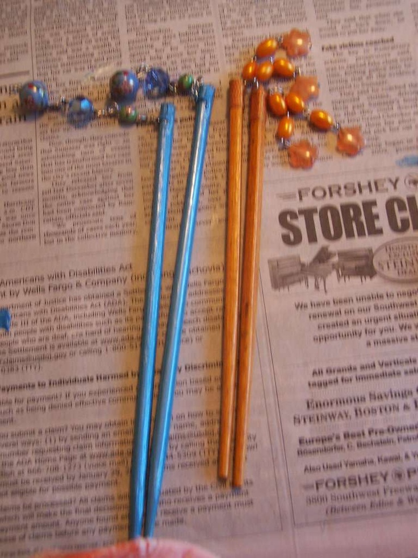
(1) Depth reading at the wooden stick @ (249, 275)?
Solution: 295 mm
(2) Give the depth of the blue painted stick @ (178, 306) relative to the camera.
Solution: 292 mm
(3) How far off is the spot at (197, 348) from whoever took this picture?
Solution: 293 mm
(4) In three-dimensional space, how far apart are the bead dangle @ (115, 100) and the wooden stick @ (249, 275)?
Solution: 108 mm
